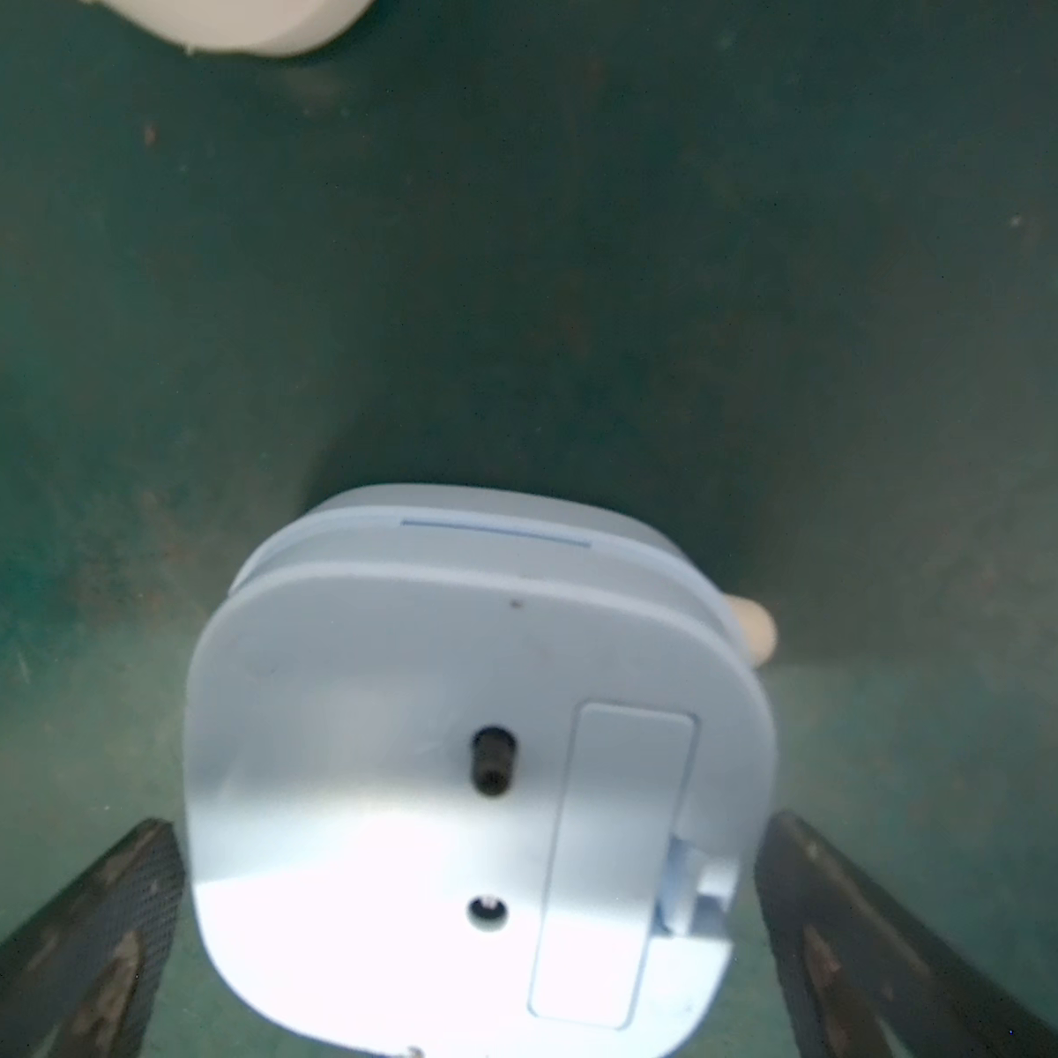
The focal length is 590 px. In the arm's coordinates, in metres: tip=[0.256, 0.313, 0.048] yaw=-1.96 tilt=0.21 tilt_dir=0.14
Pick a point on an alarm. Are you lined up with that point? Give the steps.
Alarm: pixel (421, 733)
Spot straight below the gripper: (458, 857)
Offset right in the image ≈ -0.006 m
Offset up in the image ≈ 0.021 m
Image right, in the arm's axes = (cos(yaw), sin(yaw)) = (cos(-1.96), sin(-1.96)) = (-0.379, -0.925)
Image up, in the arm's axes = (-sin(yaw), cos(yaw)) = (0.925, -0.379)
Move = offset right × image right + offset up × image up = -0.006 × (-0.379, -0.925) + 0.021 × (0.925, -0.379) = (0.022, -0.002) m
New position = tip + move = (0.256, 0.313) + (0.022, -0.002) = (0.278, 0.311) m
Length of the move = √(0.022² + (-0.002)²) = 0.022 m
Lined up (within 0.02 m)? 0.022 ≥ 0.02, so no
